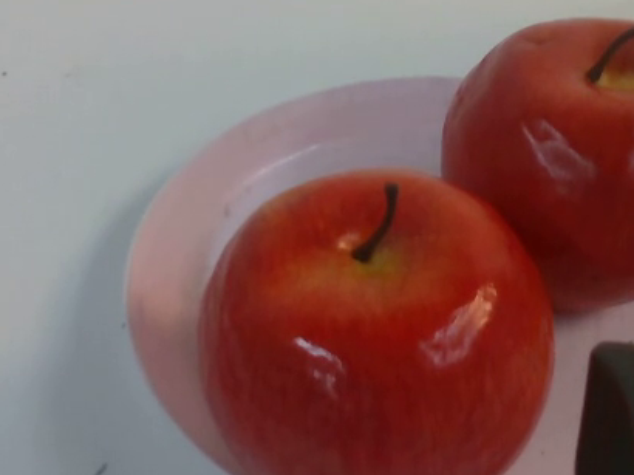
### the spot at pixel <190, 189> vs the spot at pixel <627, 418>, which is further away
the spot at pixel <190, 189>

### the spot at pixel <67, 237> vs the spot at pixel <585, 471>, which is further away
the spot at pixel <67, 237>

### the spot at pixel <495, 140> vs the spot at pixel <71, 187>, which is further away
the spot at pixel <71, 187>

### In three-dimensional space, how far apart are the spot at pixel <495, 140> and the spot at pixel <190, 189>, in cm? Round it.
10 cm

